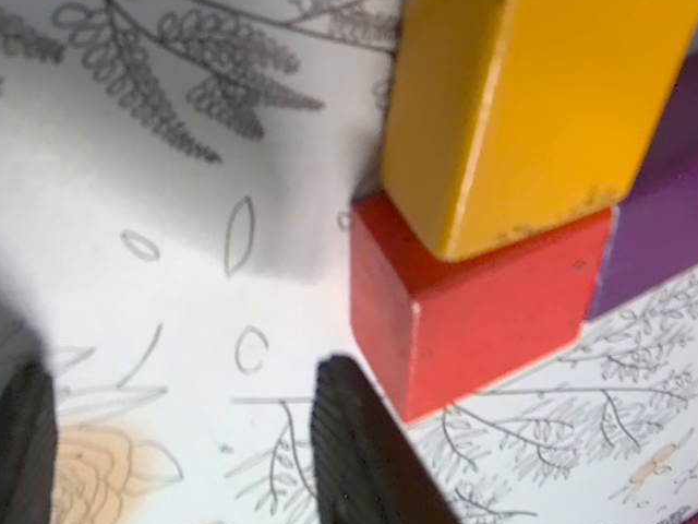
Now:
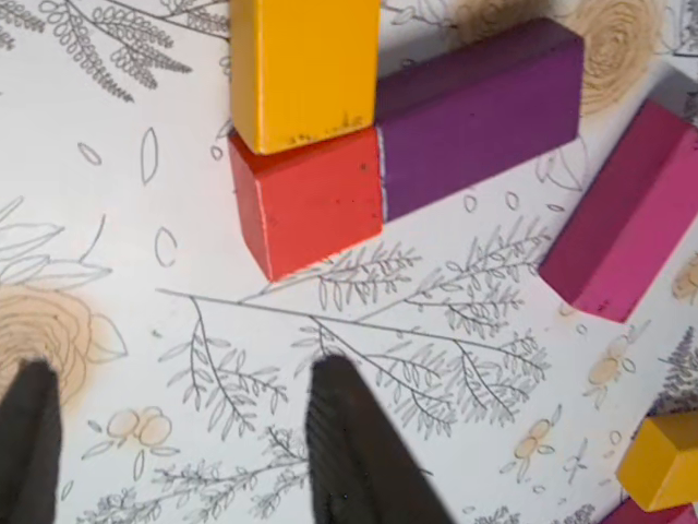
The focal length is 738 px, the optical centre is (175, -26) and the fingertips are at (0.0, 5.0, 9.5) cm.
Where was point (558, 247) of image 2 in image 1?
out of view
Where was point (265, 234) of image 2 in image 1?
[412, 364]
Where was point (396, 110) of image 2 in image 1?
[654, 169]
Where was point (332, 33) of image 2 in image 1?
[617, 65]
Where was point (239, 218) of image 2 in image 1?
[352, 299]
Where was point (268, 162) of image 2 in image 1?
[450, 271]
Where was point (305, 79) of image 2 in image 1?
[551, 140]
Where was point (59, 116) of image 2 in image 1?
[88, 195]
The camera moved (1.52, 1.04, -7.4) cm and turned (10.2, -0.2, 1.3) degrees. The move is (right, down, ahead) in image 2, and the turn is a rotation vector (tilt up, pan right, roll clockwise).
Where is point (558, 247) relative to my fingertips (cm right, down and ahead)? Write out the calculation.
In image 1: out of view, so can't triangulate
Depth ≈ 22.0 cm
Right of the camera ≈ 11.4 cm
Down from the camera ≈ 7.6 cm
Offset = (right, down, depth) - fingertips = (11.4, 7.6, 22.0) - (0.0, 5.0, 9.5) = (11.4, 2.6, 12.5) cm
Between the fingers? no
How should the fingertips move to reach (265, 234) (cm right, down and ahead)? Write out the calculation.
In image 1: (412, 364)
Lens distortion: small
With the camera's turn undone = (412, 364) rotated by (-10.2, 0.2, -1.3) degrees = (455, 546)
Parallax in y = 546 - 234 = 312 px
Pixels from centre = 546 - (-26) = 572 px
Depth = (focal length * move down - pixels from centre * move ahead) / parallax = (738 * 1.04 - 572 * (-7.4)) / 312 = (767.52 - (-4232.8)) / 312 = 5000.32 / 312 = 16.0 cm
Right of the camera ≈ 2.0 cm
Down from the camera ≈ 5.3 cm
Offset = (right, down, depth) - fingertips = (2.0, 5.3, 16.0) - (0.0, 5.0, 9.5) = (2.0, 0.3, 6.5) cm
Between the fingers? no
